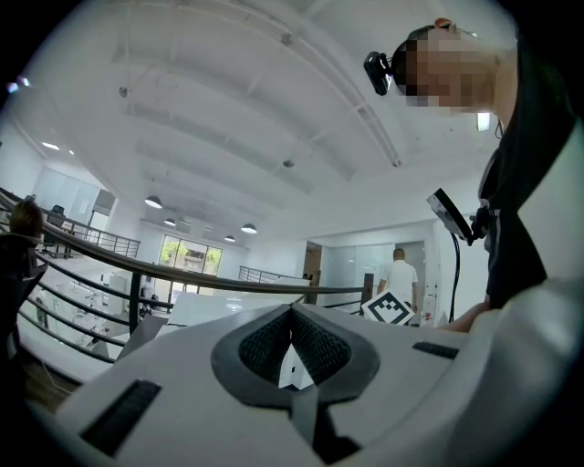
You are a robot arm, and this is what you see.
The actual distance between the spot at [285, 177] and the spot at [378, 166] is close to 253.4 cm.
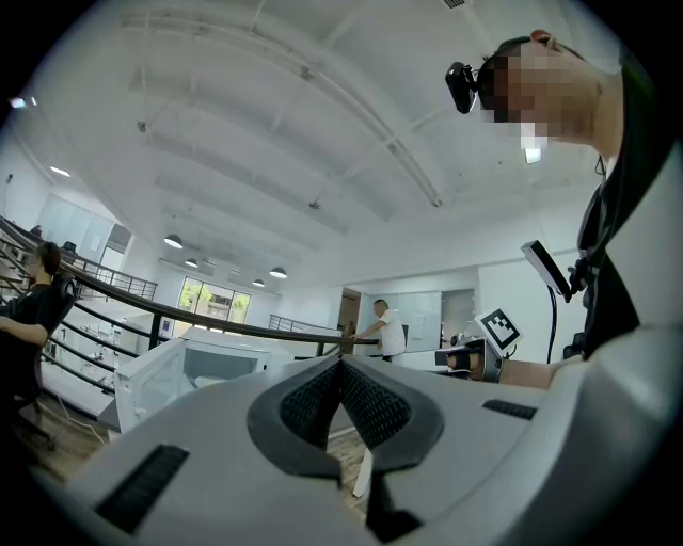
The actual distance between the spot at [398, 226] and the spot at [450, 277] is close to 184.1 cm.
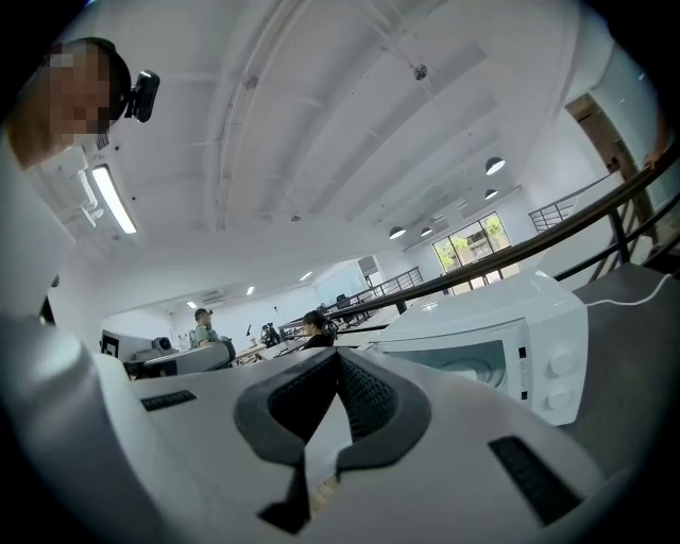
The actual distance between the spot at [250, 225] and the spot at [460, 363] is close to 463.4 cm.
